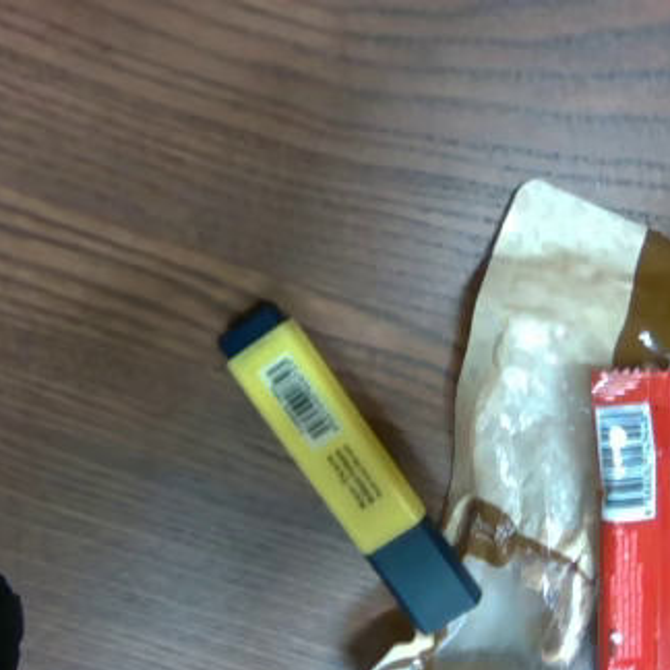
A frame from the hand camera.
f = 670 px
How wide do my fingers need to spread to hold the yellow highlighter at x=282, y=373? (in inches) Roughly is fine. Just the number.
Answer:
1
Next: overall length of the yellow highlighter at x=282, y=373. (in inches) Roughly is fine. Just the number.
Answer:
5
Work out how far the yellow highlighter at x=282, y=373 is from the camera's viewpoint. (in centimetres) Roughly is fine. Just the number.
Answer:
21
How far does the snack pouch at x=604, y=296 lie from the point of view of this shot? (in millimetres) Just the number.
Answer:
205
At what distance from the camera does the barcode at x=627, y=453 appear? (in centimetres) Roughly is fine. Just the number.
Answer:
19
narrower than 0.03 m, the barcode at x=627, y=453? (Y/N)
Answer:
Y.
